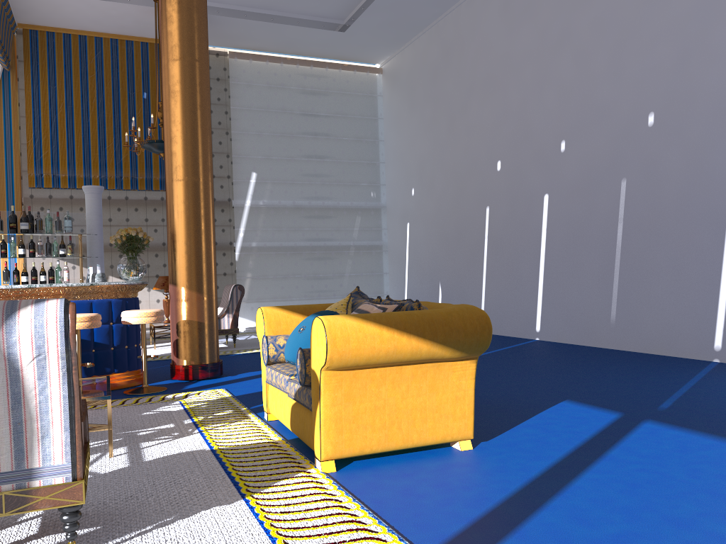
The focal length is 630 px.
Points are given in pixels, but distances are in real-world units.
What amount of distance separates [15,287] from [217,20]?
7.66 meters

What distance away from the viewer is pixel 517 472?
3.22 m

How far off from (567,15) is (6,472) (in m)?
8.65

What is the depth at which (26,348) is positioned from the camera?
213 centimetres

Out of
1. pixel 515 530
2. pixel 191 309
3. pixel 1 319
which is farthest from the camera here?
pixel 191 309

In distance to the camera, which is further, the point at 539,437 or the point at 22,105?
the point at 22,105

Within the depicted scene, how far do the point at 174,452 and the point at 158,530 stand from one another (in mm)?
1222

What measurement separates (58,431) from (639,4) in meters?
7.74

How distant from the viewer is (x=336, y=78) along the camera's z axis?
1383 centimetres

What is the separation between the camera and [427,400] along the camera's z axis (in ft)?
11.6

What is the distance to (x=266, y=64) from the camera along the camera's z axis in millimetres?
13208

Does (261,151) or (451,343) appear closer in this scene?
(451,343)

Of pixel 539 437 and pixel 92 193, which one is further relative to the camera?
pixel 92 193

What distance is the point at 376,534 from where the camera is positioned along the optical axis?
8.16 ft

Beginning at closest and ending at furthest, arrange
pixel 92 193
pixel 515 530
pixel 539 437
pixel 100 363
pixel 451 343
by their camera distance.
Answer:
1. pixel 515 530
2. pixel 451 343
3. pixel 539 437
4. pixel 100 363
5. pixel 92 193

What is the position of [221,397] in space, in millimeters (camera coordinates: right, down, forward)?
(-1366, 1050, 5543)

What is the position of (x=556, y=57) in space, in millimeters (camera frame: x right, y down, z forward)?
(2530, -3116, 8860)

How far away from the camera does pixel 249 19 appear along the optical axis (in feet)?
38.0

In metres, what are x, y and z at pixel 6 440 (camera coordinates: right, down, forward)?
(-1.29, 0.56, 2.18)

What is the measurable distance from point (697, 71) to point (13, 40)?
11.3 metres

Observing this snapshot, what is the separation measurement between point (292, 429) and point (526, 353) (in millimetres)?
4637

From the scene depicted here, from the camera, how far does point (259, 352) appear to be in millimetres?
9056

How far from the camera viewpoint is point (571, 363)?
6.91 meters
